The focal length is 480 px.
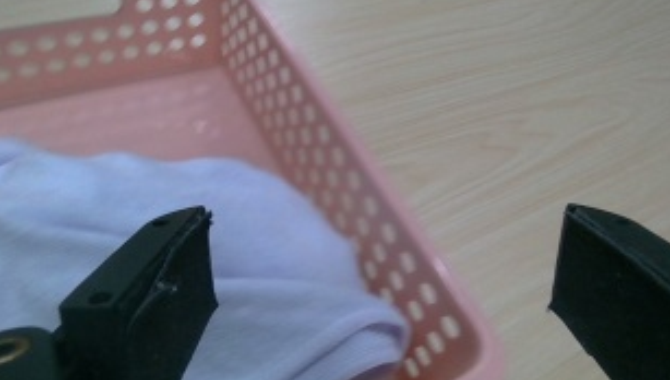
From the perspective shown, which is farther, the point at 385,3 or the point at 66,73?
the point at 385,3

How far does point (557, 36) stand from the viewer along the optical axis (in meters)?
0.464

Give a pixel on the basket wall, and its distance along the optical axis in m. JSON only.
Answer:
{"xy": [313, 114], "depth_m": 0.244}

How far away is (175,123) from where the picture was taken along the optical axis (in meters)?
0.315

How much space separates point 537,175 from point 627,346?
28.1cm

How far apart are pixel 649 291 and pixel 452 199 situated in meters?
0.242

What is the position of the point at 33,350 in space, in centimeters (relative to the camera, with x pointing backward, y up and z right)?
(-6.2, -2.1, -4.0)

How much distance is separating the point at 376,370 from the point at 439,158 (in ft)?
0.623

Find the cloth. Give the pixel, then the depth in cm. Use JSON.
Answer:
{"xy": [29, 226], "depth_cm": 20.4}

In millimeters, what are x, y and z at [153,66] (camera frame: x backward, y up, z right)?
(-331, 85, -126)

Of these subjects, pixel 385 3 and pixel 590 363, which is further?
pixel 385 3

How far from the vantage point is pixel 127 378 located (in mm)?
66

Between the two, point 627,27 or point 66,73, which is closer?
point 66,73

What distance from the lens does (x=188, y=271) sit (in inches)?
3.44

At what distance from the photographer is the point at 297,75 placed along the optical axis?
0.247 meters

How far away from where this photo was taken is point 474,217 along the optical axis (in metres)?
0.306

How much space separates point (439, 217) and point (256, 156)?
12.4 centimetres

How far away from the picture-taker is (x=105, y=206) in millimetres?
218

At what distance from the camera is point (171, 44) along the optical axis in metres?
0.326
